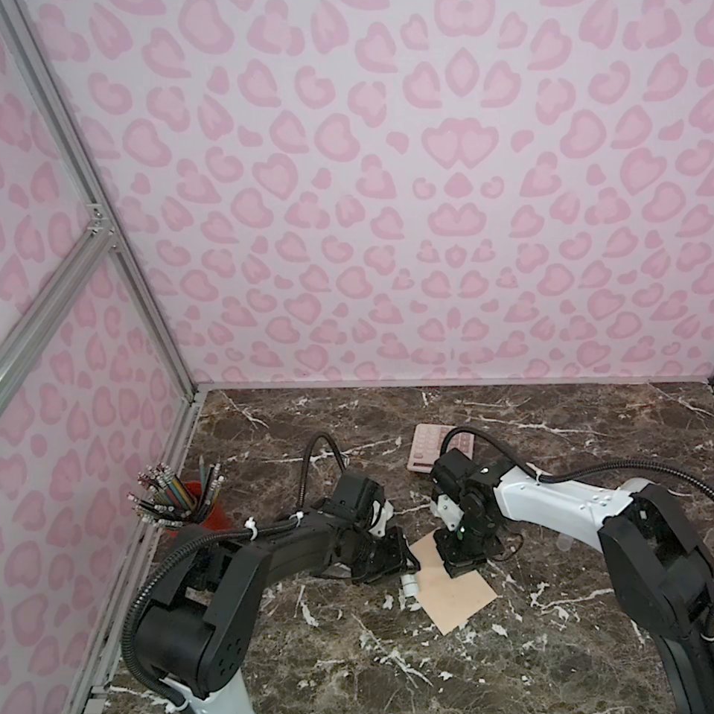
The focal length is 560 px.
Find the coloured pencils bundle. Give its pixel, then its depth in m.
(159, 497), 0.857 m
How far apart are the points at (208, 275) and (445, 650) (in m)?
0.802
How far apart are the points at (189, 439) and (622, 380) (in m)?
0.948
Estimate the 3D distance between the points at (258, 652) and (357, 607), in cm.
16.5
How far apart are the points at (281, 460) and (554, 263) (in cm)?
65.0
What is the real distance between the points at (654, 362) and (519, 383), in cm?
30.2
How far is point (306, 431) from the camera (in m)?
1.156
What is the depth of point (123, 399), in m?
1.041
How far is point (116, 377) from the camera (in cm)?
101.7
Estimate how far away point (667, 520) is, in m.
0.570
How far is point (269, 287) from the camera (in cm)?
108.1
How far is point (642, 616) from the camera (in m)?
0.572
